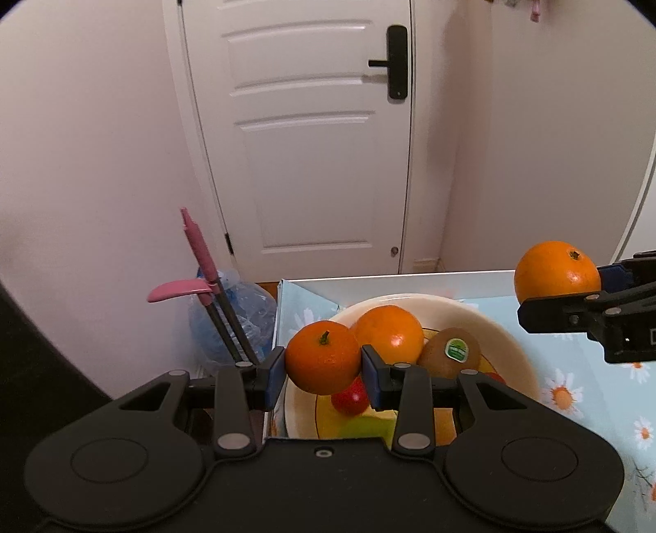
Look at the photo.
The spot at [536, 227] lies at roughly 62.0 cm from the camera.
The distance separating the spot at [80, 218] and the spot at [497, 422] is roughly 71.4 cm.
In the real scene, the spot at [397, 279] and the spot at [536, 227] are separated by 57.7 cm, point to point.
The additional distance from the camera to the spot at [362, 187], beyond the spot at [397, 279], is 85.5 cm.
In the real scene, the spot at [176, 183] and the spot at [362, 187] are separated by 69.4 cm, point to point.
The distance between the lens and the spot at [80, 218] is 47.7 cm.
